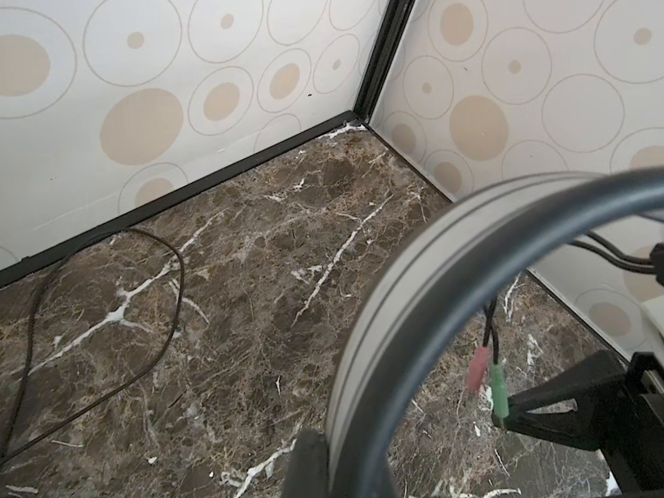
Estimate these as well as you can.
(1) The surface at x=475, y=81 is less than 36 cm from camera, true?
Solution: Nope
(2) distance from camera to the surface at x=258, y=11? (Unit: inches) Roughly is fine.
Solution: 20 in
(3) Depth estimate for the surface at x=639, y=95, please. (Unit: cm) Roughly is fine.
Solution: 52 cm
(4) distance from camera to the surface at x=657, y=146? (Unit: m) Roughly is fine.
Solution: 0.53 m
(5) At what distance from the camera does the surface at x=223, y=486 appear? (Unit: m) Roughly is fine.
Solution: 0.43 m
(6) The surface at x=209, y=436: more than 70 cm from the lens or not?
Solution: Nope
